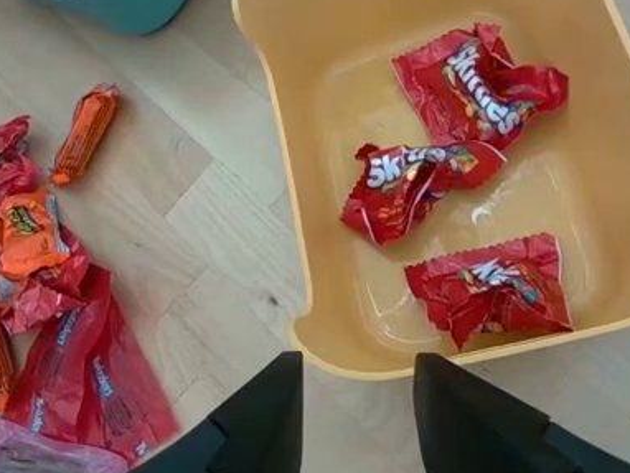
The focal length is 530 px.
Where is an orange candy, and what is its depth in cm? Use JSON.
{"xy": [98, 107], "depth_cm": 34.0}
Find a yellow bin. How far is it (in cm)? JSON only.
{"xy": [596, 183], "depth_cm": 23.4}
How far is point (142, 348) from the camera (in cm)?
30.6
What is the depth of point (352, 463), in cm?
25.5
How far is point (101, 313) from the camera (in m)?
0.30
